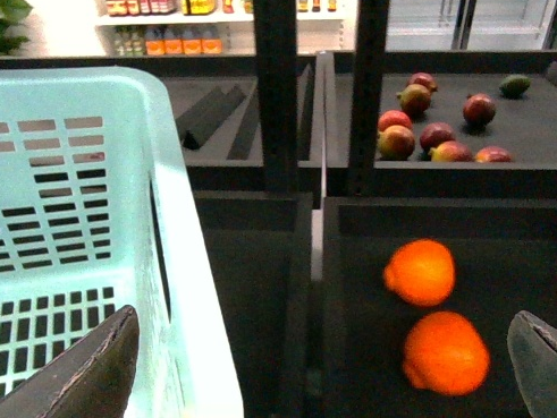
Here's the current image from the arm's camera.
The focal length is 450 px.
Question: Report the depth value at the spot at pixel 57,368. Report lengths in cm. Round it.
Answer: 8 cm

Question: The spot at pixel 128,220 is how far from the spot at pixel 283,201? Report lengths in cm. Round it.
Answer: 27 cm

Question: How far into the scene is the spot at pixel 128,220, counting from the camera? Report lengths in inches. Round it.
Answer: 15 in

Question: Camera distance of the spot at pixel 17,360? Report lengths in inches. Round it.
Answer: 14 in

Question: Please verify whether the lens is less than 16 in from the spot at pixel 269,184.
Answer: No

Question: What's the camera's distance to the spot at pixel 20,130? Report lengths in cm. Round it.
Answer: 32 cm

